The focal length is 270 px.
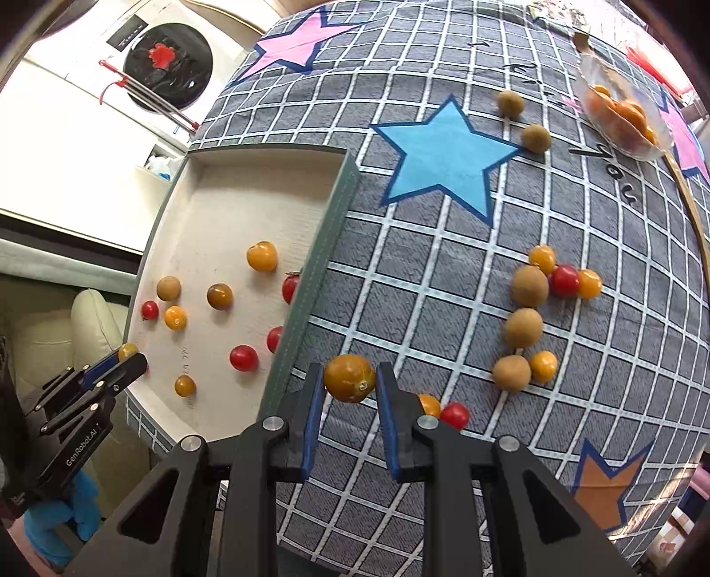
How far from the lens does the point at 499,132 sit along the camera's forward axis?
175mm

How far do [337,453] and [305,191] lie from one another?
0.711ft

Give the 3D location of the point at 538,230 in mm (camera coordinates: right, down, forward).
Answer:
(140, -53, 161)

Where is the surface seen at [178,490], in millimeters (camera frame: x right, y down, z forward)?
(-40, 44, 43)

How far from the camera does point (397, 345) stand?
7.30 inches

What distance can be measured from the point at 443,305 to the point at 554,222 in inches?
4.42

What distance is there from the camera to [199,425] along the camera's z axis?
0.23 meters

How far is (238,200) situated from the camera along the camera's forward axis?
24.4 cm

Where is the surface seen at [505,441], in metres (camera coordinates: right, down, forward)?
(0.045, 0.040, 0.061)

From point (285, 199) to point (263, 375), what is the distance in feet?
0.50

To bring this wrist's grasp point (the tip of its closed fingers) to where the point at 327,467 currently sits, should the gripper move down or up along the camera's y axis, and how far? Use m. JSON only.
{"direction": "down", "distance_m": 0.095}

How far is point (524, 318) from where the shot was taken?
0.469 ft

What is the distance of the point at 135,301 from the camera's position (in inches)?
9.58

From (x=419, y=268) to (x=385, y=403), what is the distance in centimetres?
12.0

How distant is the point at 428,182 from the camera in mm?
191

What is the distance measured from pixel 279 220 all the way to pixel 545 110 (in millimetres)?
279

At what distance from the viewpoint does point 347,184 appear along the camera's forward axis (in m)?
0.19

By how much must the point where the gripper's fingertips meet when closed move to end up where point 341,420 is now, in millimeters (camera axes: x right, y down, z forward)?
(-7, 52, 62)

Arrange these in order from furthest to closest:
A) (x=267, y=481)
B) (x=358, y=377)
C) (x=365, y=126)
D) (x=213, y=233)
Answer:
(x=213, y=233) → (x=365, y=126) → (x=358, y=377) → (x=267, y=481)

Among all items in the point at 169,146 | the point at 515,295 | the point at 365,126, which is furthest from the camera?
the point at 169,146

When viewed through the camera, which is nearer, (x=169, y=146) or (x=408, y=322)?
(x=408, y=322)

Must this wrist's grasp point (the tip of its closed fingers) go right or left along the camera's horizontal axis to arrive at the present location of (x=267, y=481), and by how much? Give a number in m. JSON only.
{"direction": "left", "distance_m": 0.020}

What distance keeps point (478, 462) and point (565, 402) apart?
0.484 ft

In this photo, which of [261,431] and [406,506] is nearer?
[261,431]

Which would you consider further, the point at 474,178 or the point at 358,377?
the point at 474,178

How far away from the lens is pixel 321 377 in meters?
0.10

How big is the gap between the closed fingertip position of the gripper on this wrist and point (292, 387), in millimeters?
94
